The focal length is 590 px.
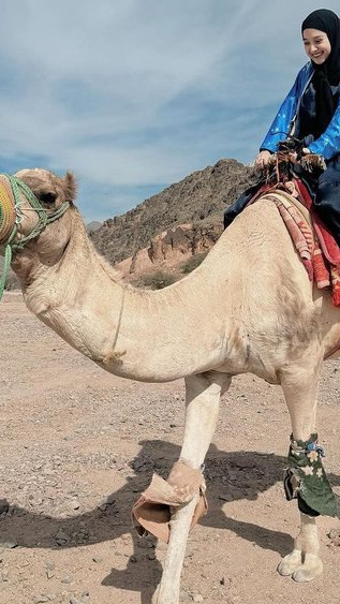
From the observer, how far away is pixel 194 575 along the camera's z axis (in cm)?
386

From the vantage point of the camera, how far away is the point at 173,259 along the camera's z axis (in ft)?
130

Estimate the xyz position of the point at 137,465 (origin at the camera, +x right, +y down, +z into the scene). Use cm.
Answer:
(-30, 150, 557)

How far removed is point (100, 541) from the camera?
424cm

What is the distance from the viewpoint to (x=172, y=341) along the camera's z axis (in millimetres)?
2979

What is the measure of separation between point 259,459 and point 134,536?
203 centimetres

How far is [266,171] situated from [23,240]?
6.38 feet

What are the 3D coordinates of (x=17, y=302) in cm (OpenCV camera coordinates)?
(-682, -2, 2653)

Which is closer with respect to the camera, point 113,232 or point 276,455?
point 276,455

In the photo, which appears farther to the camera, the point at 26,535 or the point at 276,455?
the point at 276,455

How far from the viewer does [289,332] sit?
3.33 m

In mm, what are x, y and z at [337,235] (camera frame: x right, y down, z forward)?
(1016, -405, 3538)

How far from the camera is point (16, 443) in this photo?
610cm

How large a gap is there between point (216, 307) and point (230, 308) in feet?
0.31

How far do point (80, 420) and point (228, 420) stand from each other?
1.80 m

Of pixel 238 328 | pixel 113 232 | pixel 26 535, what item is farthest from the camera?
pixel 113 232

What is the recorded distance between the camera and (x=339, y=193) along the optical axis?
3509 mm

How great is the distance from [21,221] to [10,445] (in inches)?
157

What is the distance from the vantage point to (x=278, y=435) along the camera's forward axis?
22.4 feet

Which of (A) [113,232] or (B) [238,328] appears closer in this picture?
(B) [238,328]

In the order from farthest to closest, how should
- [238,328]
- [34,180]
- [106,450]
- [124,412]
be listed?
[124,412]
[106,450]
[238,328]
[34,180]

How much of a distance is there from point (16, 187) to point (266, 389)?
23.1 feet

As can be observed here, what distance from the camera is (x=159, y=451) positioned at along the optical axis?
599 centimetres
